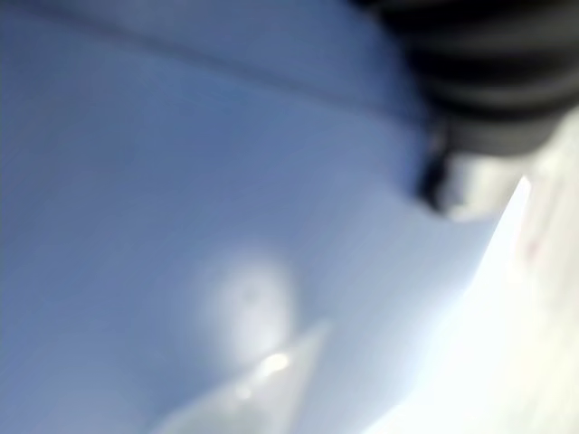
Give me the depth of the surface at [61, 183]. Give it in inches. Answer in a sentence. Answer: Measured from the camera, the surface at [61, 183] is 4.1 inches away.
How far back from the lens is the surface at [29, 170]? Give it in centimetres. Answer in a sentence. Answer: The z-distance from the camera to the surface at [29, 170] is 9.8 centimetres.
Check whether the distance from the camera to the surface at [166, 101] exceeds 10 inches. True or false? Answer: False.
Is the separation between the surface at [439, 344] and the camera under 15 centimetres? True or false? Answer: False.
